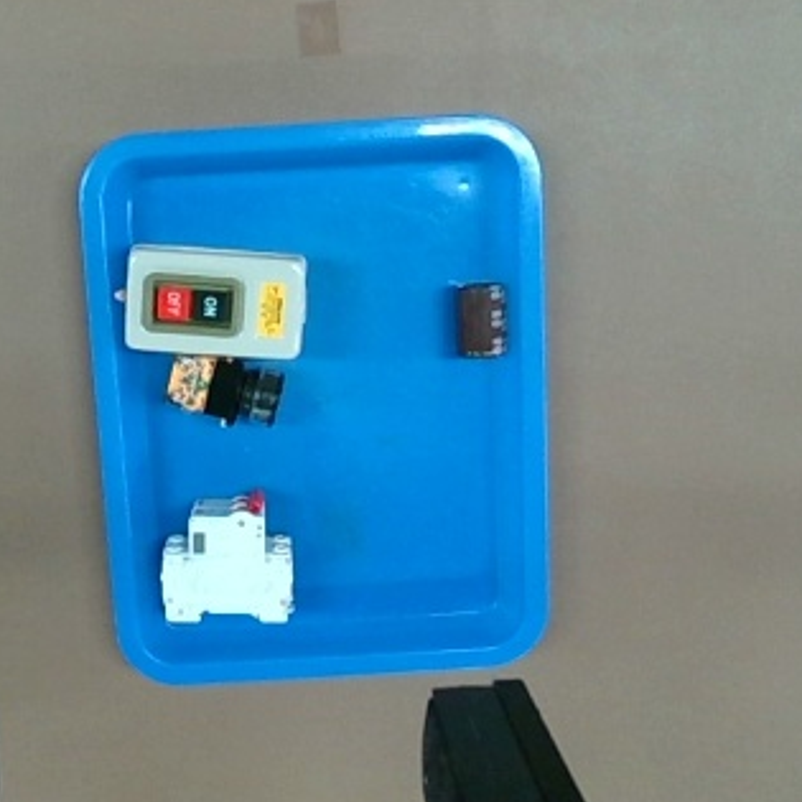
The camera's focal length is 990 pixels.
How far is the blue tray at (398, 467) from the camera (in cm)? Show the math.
Physical span ≈ 33.0 cm
Edges: (306, 127), (336, 673)
Span in pixels = √((336 - 306)² + (673 - 127)²) = 547 px
Depth = focal length × physical span / span in pixels = 990 × 33.0 / 547 = 59.7 cm
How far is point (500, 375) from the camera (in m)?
0.602
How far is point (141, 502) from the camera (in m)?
0.599
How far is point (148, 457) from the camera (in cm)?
60.7
